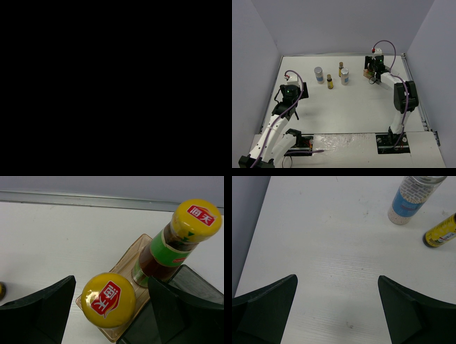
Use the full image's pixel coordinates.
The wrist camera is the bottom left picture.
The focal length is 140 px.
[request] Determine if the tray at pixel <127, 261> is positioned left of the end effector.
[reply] no
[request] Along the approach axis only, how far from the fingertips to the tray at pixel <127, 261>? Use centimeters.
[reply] 9.1 cm
